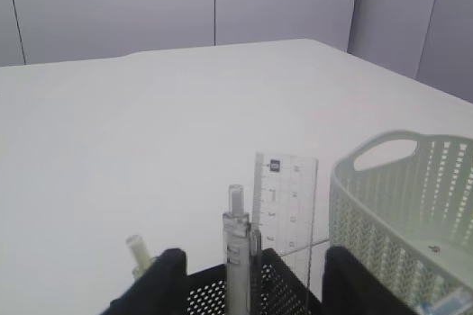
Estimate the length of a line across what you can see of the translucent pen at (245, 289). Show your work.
True size ≈ 1.3 cm
Edge pixels: (226, 289), (260, 289)
Size in pixels = 260 − 226 = 34 px
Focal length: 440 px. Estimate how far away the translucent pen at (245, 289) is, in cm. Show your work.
Distance = focal length × true size / size in pixels = 440 × 1.3 / 34 = 16.8 cm
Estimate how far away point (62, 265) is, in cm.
33.5
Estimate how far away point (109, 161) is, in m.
0.474
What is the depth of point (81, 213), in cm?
39.2
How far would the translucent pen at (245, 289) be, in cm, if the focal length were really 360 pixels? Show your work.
Distance = focal length × true size / size in pixels = 360 × 1.3 / 34 = 13.8 cm
